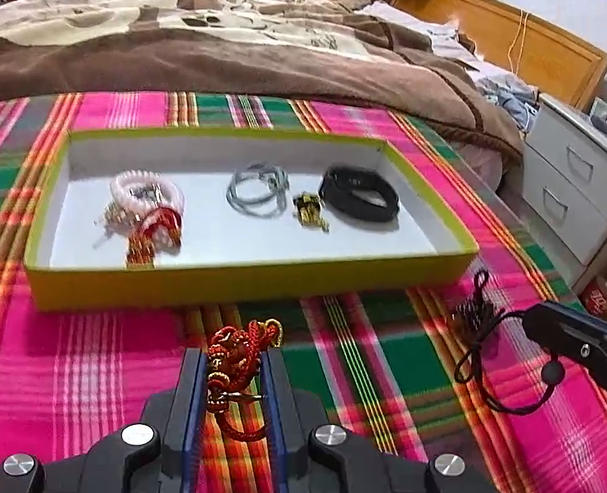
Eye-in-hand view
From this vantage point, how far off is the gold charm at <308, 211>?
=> 275 millimeters
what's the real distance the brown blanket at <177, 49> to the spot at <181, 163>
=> 573 millimeters
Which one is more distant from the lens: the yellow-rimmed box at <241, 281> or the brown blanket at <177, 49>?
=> The brown blanket
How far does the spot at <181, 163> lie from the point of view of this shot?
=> 293 millimeters
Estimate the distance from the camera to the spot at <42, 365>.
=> 148 millimeters
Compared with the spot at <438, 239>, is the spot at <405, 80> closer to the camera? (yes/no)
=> No
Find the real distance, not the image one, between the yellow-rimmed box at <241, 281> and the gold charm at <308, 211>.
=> 95 millimeters
